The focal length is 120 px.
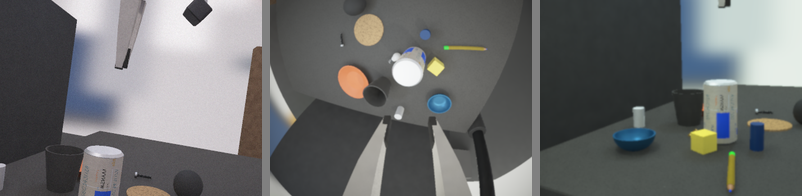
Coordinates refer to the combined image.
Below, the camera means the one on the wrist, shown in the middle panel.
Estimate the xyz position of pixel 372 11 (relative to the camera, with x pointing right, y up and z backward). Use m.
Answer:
(-0.090, 0.252, -0.270)

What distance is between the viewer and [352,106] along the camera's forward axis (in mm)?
541

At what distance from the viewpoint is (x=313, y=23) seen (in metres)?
0.315

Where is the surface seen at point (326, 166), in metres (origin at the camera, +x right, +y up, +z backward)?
(-0.426, -0.379, -0.487)

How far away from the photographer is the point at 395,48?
32.9cm

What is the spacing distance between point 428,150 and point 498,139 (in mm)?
1918

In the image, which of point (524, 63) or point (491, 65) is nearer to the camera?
point (491, 65)

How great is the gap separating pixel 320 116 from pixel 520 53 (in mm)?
2020

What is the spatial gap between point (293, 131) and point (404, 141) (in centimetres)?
85.3

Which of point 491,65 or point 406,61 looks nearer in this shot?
point 406,61

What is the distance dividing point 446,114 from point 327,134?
0.734 metres

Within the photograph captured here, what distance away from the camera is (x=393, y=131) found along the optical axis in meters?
0.731

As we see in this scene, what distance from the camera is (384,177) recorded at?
0.494 metres

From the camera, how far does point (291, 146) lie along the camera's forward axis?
516mm

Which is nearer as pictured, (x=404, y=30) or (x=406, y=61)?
(x=406, y=61)

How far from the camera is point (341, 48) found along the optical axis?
0.366 m

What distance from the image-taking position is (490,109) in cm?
124.6
